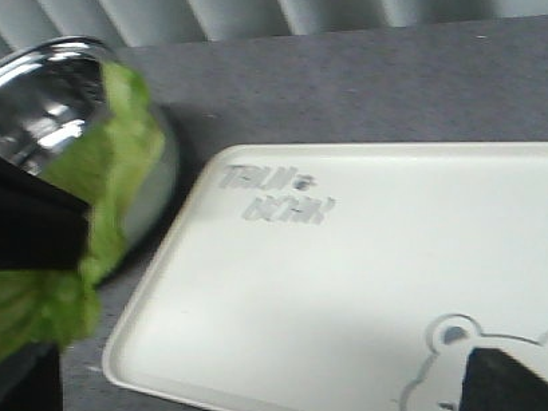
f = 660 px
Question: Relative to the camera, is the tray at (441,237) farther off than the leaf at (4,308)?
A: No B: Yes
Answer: B

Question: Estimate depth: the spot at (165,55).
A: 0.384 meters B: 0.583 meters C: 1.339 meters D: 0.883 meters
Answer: D

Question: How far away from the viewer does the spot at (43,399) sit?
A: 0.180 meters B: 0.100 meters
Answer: B

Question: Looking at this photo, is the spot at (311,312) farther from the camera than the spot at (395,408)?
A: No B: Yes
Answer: B

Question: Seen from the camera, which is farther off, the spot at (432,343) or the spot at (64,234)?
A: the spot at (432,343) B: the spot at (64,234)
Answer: A

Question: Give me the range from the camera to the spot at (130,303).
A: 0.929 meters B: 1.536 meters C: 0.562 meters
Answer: C

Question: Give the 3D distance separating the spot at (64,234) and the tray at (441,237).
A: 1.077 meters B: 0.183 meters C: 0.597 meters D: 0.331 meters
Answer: D

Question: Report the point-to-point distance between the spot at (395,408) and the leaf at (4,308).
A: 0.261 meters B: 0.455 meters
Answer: A

